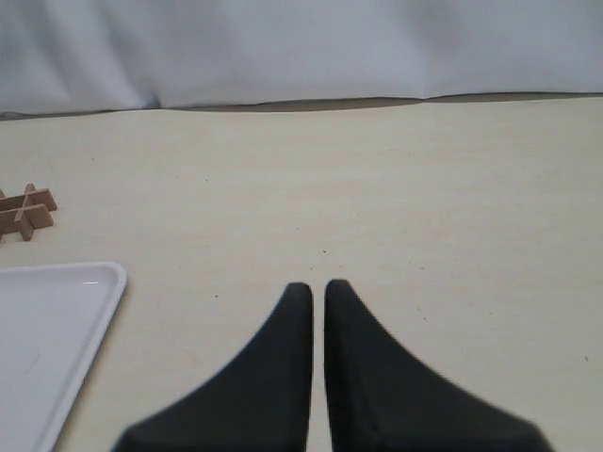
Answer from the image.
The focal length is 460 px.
1. Estimate the distance between the camera and the spot at [340, 109].
598 mm
2. The spot at [594, 112]: more than 280 mm from the lens or not? True or false?
true
3. How far from the camera would you say the spot at [233, 289] is?
340 mm
4. Is the spot at [509, 140] at less than 200 mm from the camera? True or false?
false
5. What distance separates the spot at [118, 375] from the camera?
287 mm
6. Tell me how far into the scene the spot at [89, 369] sits, measured from the camera.
292 mm
7. Depth of the spot at [379, 107] from the viewer?
592 mm
